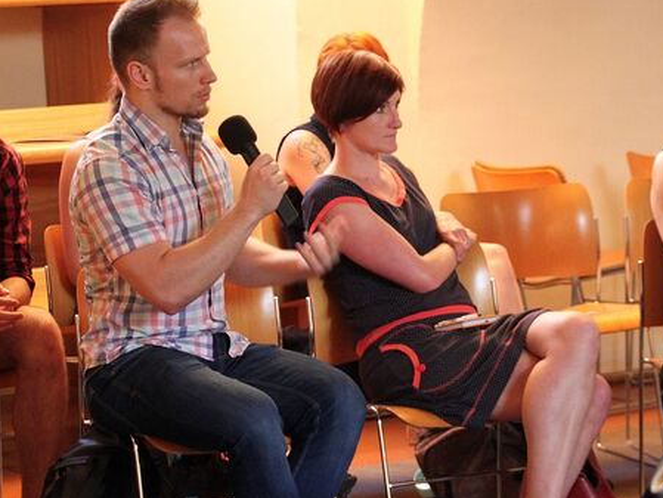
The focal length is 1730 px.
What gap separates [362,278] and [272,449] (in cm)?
68

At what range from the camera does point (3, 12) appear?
7328 mm

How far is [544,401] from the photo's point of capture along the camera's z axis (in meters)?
3.87

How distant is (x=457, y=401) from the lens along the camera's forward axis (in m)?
3.99

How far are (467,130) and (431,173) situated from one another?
219 millimetres

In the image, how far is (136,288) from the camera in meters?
3.73

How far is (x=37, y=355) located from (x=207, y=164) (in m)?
0.88

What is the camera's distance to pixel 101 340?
12.7 ft

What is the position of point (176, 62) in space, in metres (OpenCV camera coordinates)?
(-0.34, -0.41, 3.85)

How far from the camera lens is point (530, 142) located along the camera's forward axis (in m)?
6.61

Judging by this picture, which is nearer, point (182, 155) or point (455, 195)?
point (182, 155)

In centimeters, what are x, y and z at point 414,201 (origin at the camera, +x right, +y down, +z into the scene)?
(21, -12, 433)

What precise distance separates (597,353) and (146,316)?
1.03 metres

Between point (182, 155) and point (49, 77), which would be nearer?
point (182, 155)

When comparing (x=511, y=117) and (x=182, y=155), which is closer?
(x=182, y=155)

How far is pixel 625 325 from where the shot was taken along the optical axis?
16.9 ft

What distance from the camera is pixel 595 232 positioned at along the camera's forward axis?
548cm

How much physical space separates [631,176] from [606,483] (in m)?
2.96

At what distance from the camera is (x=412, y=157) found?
252 inches

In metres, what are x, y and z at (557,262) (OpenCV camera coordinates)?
(0.72, 0.04, 5.48)

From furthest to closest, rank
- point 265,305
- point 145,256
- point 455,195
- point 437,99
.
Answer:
point 437,99 → point 455,195 → point 265,305 → point 145,256

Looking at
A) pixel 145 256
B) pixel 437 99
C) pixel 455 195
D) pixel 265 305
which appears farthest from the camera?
pixel 437 99

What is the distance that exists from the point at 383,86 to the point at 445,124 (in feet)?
7.46
